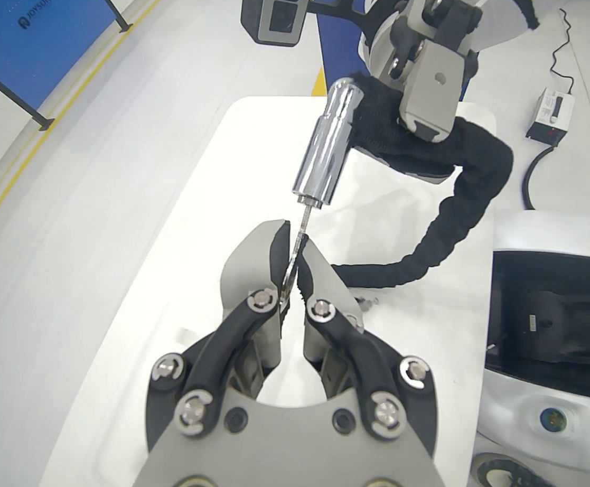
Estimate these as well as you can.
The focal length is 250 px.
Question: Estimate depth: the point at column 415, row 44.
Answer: approximately 11.6 cm

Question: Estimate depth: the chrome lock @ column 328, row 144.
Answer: approximately 9.3 cm

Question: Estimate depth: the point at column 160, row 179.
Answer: approximately 148.1 cm

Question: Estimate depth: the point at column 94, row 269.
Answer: approximately 133.9 cm

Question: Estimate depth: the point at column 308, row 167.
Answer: approximately 9.8 cm

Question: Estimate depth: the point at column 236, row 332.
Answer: approximately 7.9 cm

